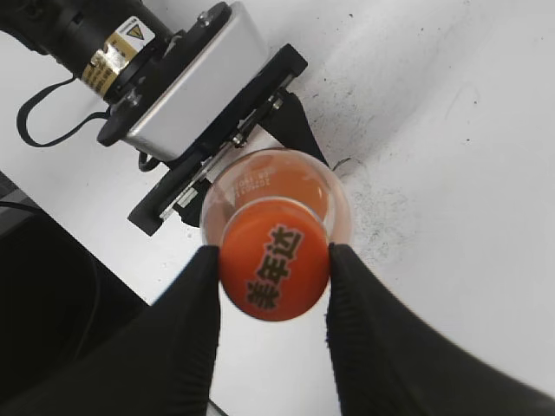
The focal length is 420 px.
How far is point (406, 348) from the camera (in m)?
0.071
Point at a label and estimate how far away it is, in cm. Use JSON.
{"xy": [133, 35], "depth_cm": 21.6}
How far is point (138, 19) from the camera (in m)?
0.220
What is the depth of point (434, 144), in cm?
32.9
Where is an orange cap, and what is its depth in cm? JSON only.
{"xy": [274, 259], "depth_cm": 10.3}
